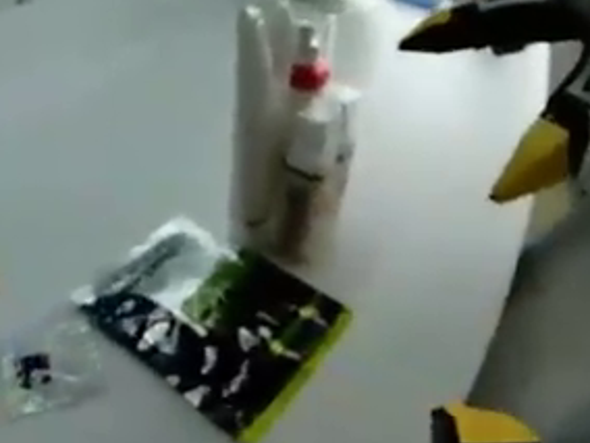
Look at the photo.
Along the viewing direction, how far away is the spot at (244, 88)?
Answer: 24.0 centimetres
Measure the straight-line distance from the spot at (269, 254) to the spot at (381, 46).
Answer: 57.5 centimetres
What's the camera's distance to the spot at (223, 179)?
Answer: 39.5 centimetres
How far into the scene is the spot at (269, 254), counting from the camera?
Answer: 32.8 centimetres
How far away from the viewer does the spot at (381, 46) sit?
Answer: 75.5 centimetres
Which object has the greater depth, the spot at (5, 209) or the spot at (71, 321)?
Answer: The spot at (5, 209)
